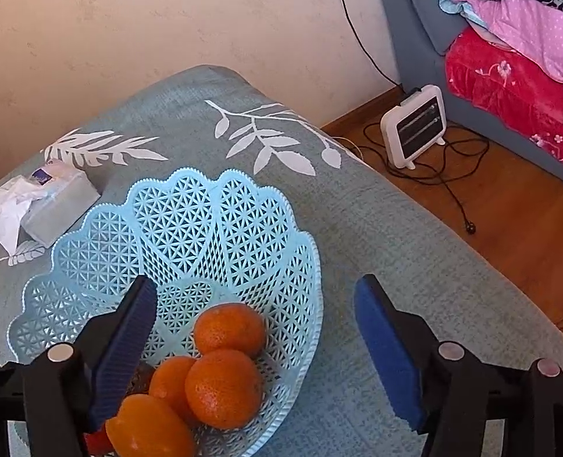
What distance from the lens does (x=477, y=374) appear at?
0.226ft

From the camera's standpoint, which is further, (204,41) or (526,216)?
(204,41)

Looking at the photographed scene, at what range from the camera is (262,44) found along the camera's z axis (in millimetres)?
1180

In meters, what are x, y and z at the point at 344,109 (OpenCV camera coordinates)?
(0.281, -0.518, 1.499)

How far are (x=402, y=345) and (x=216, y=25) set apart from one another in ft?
4.10

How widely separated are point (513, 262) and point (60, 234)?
1.09 meters

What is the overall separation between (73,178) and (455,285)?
37.2 cm

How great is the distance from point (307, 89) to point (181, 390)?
137.1 cm

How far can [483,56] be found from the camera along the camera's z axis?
3.324 ft

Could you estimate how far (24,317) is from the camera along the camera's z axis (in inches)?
8.02

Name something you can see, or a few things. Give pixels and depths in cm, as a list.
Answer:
- small heater (414, 127): 121.9 cm
- oranges (225, 385): 14.4 cm

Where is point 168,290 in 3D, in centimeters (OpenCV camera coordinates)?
(-8.2, 4.6, 25.1)

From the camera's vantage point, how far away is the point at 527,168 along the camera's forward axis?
1080mm

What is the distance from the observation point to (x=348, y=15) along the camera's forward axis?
1.25m

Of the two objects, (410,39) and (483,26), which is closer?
(483,26)

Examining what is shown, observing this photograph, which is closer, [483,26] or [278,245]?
[278,245]

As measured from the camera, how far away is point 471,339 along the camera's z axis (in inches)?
6.17

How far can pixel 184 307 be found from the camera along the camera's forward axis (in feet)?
0.78
